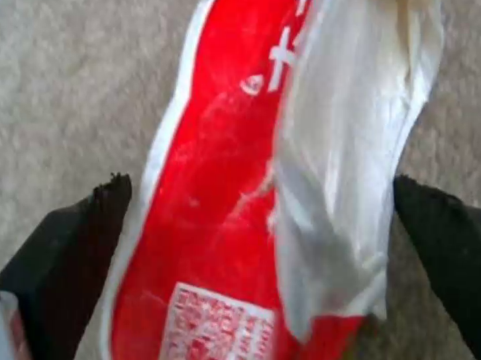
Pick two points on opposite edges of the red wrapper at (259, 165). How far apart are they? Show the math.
Physical size ≈ 8.5 cm
Edge pixels: (153, 142), (393, 194)
Apparent size = √((393 - 153)² + (194 - 142)²) = 246 px
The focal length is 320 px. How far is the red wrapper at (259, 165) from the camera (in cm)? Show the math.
Depth = focal length · physical size / apparent size = 320 · 8.5 / 246 = 11.1 cm
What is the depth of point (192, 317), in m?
0.095
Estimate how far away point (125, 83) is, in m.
0.150
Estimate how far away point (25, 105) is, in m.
0.158
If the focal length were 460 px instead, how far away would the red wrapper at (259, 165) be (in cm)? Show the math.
Depth = focal length · physical size / apparent size = 460 · 8.5 / 246 = 15.9 cm
